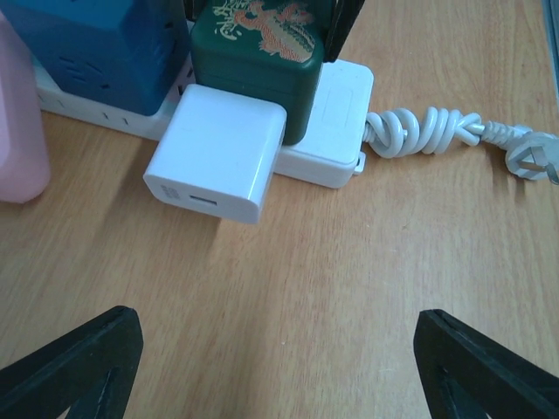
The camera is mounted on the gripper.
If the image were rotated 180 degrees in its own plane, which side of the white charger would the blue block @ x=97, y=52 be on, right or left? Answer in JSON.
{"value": "right"}
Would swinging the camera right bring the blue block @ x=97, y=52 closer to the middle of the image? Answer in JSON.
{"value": "no"}
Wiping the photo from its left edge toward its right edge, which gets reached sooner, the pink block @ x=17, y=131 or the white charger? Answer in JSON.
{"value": "the pink block"}
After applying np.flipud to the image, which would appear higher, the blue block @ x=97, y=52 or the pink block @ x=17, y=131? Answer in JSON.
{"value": "the pink block"}
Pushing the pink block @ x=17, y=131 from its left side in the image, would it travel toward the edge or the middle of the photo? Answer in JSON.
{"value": "the middle"}
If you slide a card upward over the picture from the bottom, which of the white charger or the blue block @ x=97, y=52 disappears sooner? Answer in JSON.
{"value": "the white charger"}
